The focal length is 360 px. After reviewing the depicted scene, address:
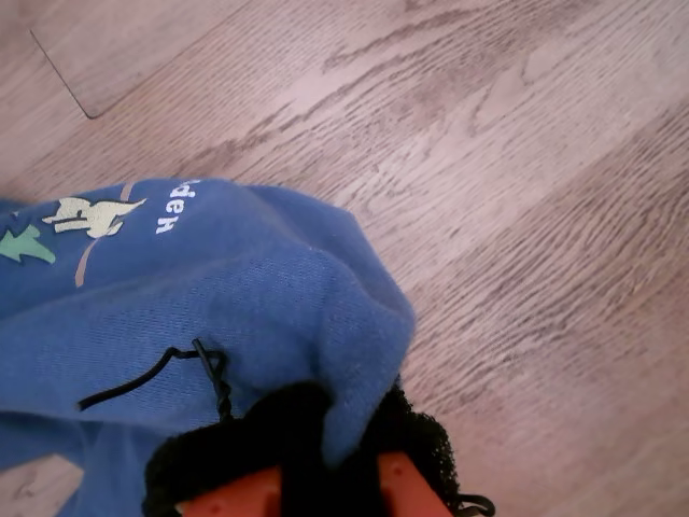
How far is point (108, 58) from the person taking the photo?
0.240 meters

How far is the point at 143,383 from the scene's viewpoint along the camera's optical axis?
117 millimetres

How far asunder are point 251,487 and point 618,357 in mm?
211

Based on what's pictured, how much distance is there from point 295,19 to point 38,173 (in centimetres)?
19.4

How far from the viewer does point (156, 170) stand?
23.1 centimetres

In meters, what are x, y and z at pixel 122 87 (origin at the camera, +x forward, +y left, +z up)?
(0.238, 0.125, 0.110)

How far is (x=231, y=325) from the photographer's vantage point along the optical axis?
0.113 m

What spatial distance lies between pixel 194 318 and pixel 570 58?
0.784 ft

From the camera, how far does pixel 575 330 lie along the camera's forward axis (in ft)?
0.641

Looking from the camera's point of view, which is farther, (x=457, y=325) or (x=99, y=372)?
(x=457, y=325)

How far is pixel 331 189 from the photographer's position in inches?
8.51

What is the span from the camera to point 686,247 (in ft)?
0.624

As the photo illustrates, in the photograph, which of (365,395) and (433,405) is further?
(433,405)

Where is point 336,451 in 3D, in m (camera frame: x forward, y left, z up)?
(0.084, -0.005, -0.044)

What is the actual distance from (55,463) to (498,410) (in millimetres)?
263

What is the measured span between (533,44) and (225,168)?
0.626 feet

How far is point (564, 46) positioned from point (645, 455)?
0.226m

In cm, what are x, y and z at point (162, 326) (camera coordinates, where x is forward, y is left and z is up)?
(11.7, 4.9, -2.2)

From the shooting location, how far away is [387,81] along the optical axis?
8.48 inches

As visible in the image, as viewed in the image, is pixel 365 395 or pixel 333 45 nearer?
pixel 365 395

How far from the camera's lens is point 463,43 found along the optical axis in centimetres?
21.1
